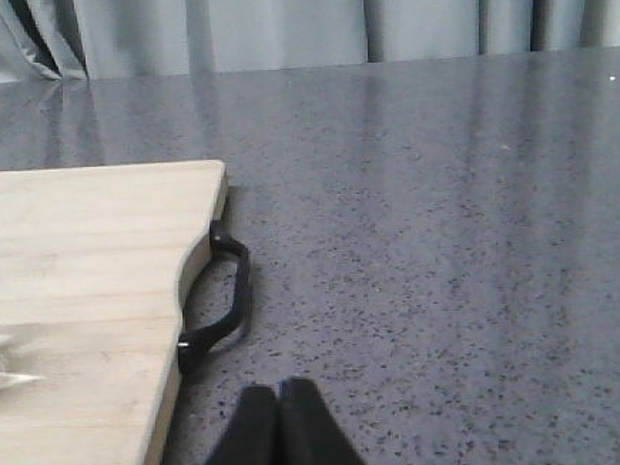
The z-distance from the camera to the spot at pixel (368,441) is 22.5 cm.
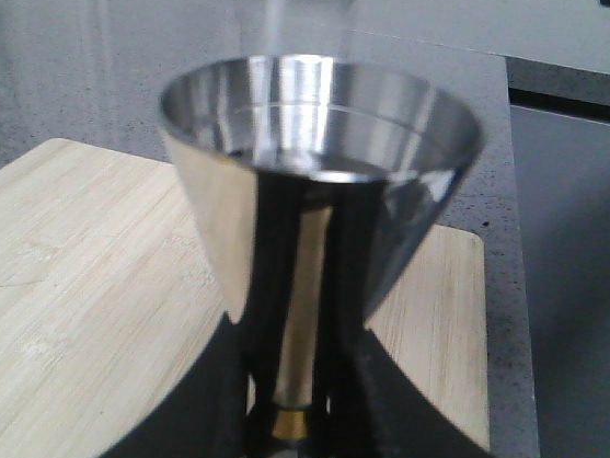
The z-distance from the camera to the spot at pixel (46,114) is 42.3 cm.
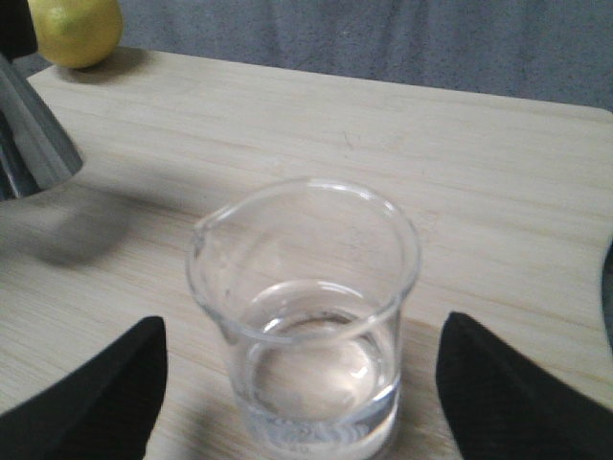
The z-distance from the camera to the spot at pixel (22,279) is 18.3 cm.
